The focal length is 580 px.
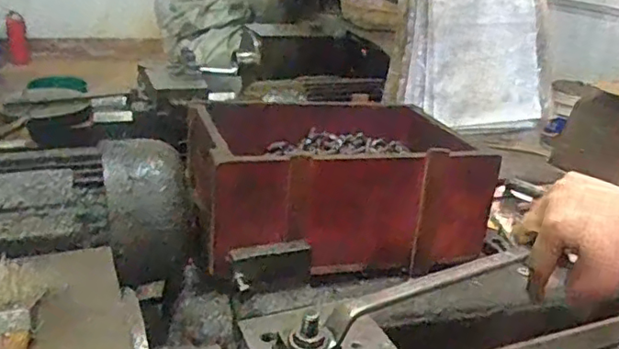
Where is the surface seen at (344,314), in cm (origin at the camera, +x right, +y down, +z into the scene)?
(2.5, 9.8, 40.4)

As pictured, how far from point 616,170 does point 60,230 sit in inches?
81.47

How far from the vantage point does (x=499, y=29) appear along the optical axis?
1006 millimetres

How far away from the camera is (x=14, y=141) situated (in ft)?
4.210

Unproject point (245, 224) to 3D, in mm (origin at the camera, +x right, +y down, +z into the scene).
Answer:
(-72, 56, 654)

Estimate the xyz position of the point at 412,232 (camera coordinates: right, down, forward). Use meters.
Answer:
(0.124, 0.070, 0.694)

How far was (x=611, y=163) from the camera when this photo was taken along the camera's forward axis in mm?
2129

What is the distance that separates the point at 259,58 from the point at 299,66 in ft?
0.334

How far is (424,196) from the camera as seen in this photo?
2.271 ft

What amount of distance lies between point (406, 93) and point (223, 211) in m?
0.465

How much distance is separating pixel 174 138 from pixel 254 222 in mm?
675

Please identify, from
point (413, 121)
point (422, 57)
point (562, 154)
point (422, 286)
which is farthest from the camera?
point (562, 154)

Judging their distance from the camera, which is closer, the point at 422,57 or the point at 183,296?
the point at 183,296

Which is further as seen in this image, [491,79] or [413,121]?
[491,79]

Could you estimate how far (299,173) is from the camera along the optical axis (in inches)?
25.05

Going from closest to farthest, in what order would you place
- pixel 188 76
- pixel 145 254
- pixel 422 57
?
pixel 145 254
pixel 422 57
pixel 188 76

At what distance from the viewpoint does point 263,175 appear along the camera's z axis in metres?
0.636

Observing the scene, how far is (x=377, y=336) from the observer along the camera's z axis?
1.570 feet

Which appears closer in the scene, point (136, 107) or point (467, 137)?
point (467, 137)

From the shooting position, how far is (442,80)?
98.8 cm

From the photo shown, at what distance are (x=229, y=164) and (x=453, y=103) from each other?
1.693 ft

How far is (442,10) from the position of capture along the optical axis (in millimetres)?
981

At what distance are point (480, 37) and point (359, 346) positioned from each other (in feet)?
2.282
